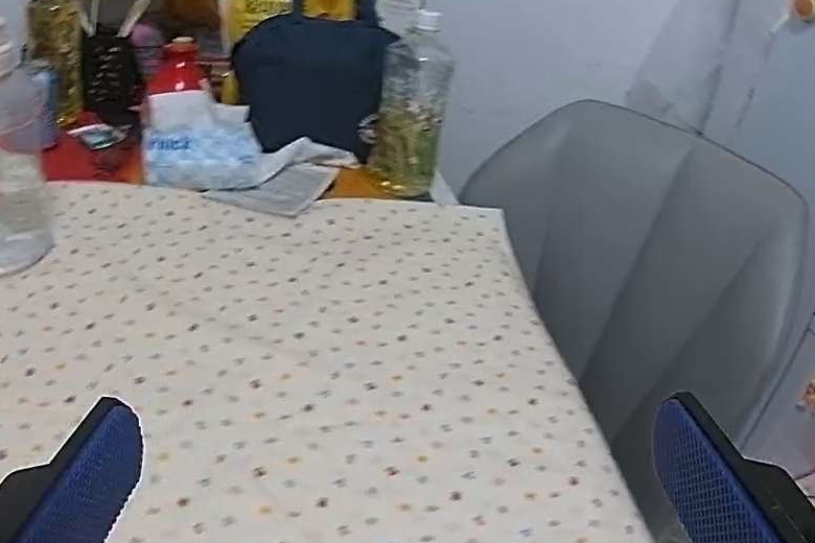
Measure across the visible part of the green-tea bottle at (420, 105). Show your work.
Actual size ≈ 8.0 cm
Edge pixels: (381, 98), (445, 110)
Size in the image = √((445 - 381)² + (110 - 98)²) = 65 px
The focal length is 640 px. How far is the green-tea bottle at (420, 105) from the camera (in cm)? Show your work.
Distance = focal length × actual size / size in the image = 640 × 8.0 / 65 = 78.8 cm
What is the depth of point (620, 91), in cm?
130.7
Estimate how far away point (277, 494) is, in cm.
38.0
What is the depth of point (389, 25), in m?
1.077
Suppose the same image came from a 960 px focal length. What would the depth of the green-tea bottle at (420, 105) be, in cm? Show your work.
Distance = focal length × actual size / size in the image = 960 × 8.0 / 65 = 118.2 cm
